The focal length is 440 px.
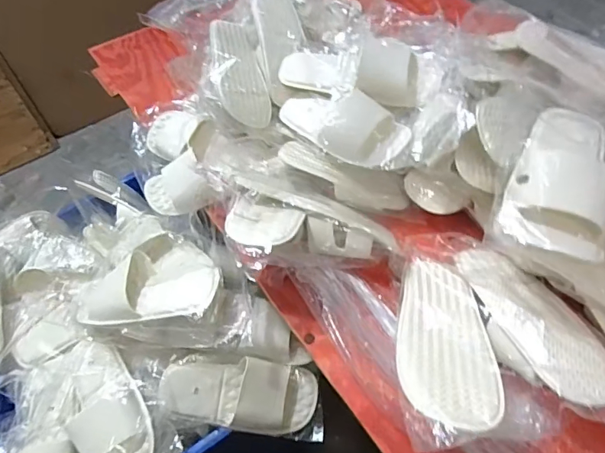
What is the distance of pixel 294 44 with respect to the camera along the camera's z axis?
807mm

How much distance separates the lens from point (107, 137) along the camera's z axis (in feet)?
6.181

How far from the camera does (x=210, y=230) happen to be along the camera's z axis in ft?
2.374

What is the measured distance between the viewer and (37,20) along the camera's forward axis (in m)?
1.589

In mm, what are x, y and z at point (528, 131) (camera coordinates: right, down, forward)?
(315, -132, 620)

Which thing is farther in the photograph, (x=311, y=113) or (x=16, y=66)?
(x=16, y=66)

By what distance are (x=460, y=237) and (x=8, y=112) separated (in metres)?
1.674

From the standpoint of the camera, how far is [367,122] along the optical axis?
68.0 cm

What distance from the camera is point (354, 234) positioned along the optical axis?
0.627 m

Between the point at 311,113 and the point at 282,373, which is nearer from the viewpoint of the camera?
the point at 282,373

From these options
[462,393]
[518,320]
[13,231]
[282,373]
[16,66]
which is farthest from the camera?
[16,66]

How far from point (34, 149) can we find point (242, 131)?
1326 mm

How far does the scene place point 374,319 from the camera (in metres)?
0.604

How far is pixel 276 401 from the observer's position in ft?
2.127

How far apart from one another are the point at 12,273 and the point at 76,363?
0.289 meters

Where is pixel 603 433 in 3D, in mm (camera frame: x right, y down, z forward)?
(339, 234, 502)

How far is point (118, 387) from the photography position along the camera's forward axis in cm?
65.9

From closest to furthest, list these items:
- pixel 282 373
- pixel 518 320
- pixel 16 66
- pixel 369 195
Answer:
pixel 518 320, pixel 282 373, pixel 369 195, pixel 16 66

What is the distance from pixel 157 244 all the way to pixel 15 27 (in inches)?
50.27

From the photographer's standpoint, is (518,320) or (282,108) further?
(282,108)

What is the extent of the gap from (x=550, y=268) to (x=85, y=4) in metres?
1.821

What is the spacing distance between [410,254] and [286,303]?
0.643ft

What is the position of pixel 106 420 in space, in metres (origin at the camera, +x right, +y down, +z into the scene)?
(-0.283, 0.280, 0.631)
